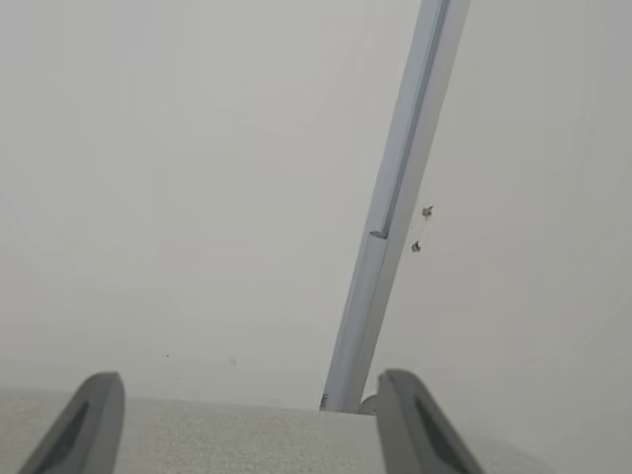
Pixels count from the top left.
[request] What's the camera's distance to point (350,214)?
a. 304 millimetres b. 72 millimetres c. 625 millimetres d. 148 millimetres
[reply] c
[request] For this image, determine the depth of point (270,240).
a. 985 millimetres b. 612 millimetres
[reply] b
[request] Tell me the distance from the viewpoint to point (207,123).
a. 975 millimetres b. 319 millimetres c. 558 millimetres
[reply] c
[request] In this image, is point (628,209) over 350 millimetres away from the camera?
a. No b. Yes
[reply] b
[request] From where this photo was taken, how far away is point (388,115)?
a. 2187 millimetres b. 315 millimetres c. 601 millimetres d. 1147 millimetres
[reply] c
[request] How far does the camera sit from point (148,335)?
a. 289 millimetres b. 1284 millimetres c. 137 millimetres d. 609 millimetres
[reply] d
[request] Estimate the distance from the camera to point (421,143).
a. 628 millimetres b. 947 millimetres
[reply] a
